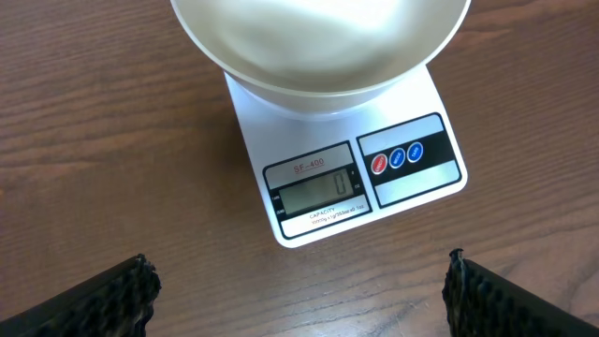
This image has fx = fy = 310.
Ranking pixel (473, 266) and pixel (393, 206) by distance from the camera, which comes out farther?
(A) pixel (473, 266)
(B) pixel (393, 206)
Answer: (B)
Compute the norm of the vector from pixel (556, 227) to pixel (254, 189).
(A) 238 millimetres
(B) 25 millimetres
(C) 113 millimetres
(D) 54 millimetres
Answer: (A)
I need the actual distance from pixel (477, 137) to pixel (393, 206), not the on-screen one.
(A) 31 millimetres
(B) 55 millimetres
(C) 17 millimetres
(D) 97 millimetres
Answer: (D)
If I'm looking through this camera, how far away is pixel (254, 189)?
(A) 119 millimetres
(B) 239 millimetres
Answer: (B)
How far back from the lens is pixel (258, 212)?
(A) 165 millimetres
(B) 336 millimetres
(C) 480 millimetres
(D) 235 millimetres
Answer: (D)
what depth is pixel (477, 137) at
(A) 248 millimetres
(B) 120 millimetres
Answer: (A)
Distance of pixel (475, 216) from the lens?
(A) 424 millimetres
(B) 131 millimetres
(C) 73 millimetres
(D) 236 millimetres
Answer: (D)
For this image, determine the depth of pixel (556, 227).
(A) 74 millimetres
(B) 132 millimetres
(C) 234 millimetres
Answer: (C)
